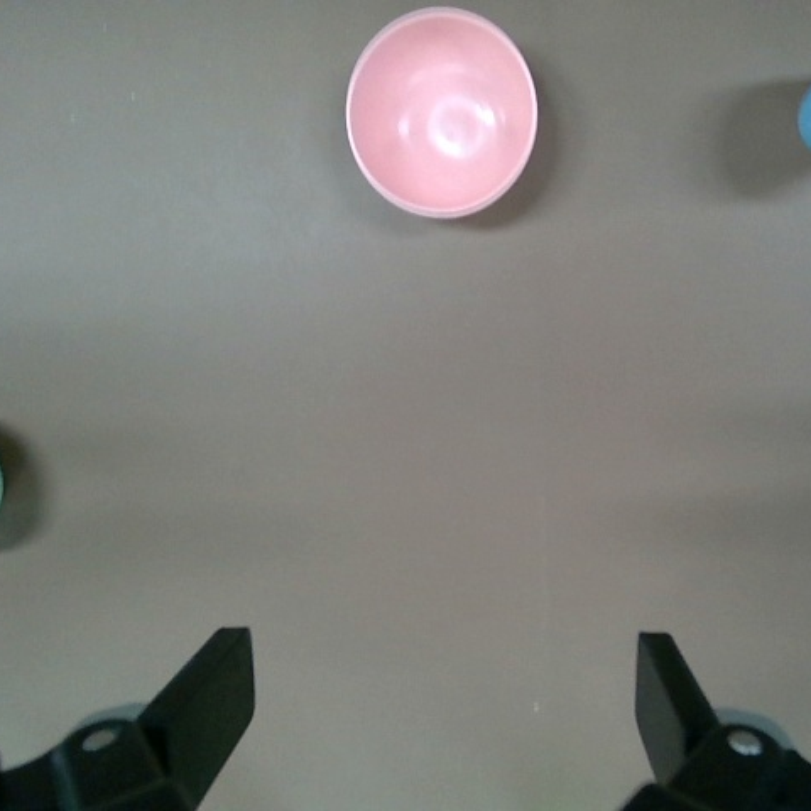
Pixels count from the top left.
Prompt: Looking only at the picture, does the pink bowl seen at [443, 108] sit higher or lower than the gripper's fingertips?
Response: higher

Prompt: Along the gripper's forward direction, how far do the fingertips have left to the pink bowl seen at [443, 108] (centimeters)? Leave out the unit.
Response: 36.0

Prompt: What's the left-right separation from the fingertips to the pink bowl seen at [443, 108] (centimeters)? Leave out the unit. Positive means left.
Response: +2.4

